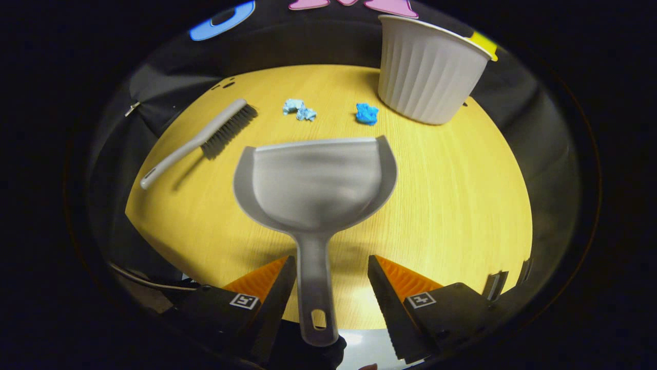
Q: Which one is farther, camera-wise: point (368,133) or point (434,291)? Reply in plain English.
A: Between point (368,133) and point (434,291), the greater distance from the camera belongs to point (368,133).
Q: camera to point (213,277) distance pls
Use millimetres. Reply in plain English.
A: The camera's distance to point (213,277) comes out to 161 mm.
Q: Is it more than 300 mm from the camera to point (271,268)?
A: no
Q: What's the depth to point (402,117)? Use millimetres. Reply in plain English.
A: Looking through the camera, point (402,117) is about 279 mm away.
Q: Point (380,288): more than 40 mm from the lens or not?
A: yes
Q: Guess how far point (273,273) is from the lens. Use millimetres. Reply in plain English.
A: From where the picture was taken, point (273,273) is about 108 mm away.
